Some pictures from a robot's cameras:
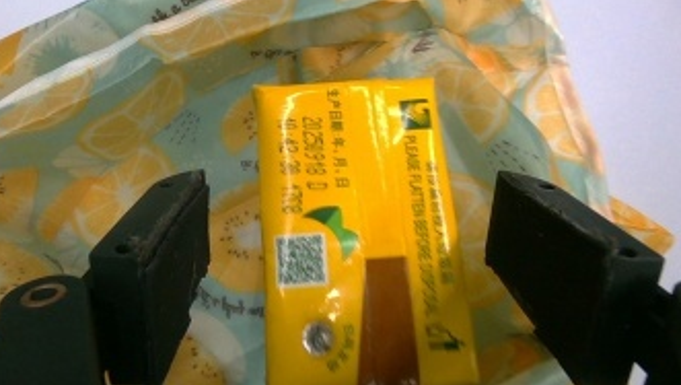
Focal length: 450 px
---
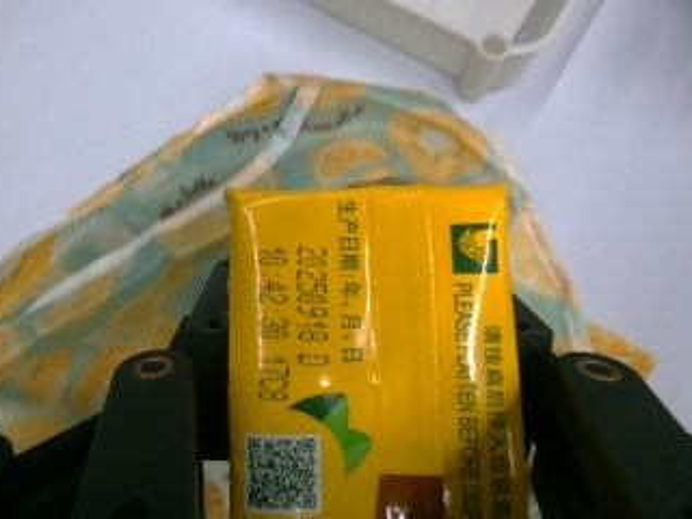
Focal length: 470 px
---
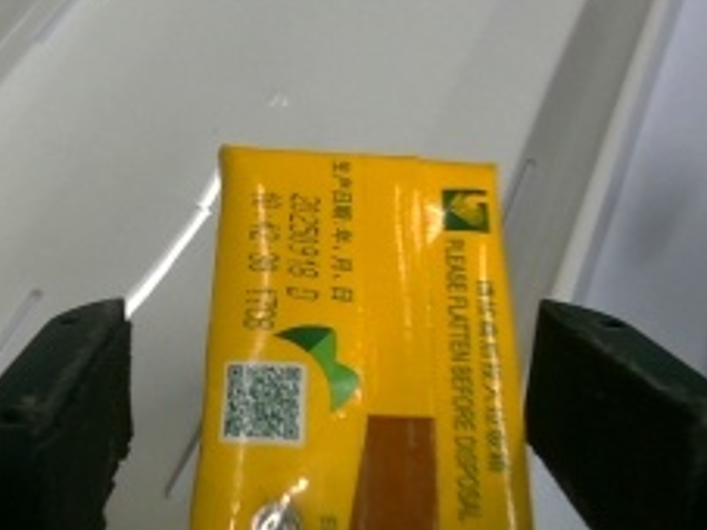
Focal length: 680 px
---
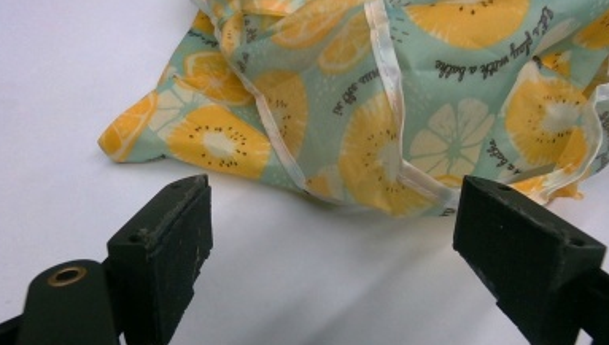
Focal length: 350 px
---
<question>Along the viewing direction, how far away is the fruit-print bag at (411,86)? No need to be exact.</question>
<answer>It's 5 in away.</answer>
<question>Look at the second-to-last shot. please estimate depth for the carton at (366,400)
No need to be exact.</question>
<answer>Approximately 3 in.</answer>
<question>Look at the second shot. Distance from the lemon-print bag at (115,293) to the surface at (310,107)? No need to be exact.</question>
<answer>About 4 in.</answer>
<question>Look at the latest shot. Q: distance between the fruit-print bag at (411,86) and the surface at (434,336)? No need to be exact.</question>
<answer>Somewhere around 4 in.</answer>
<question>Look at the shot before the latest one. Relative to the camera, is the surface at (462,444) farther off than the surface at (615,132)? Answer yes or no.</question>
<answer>no</answer>
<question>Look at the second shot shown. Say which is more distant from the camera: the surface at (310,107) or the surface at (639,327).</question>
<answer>The farther one is the surface at (639,327).</answer>
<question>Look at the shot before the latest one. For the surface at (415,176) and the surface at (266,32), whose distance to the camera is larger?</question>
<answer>My answer is the surface at (266,32).</answer>
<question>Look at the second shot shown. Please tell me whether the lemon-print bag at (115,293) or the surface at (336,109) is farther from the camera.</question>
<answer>The surface at (336,109), I'd say.</answer>
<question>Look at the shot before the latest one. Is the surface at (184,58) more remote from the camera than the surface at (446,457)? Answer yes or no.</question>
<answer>yes</answer>
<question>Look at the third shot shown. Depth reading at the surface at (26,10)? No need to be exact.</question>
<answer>I'd estimate 9 in.</answer>
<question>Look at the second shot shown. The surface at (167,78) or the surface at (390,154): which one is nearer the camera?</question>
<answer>The surface at (390,154), it seems.</answer>
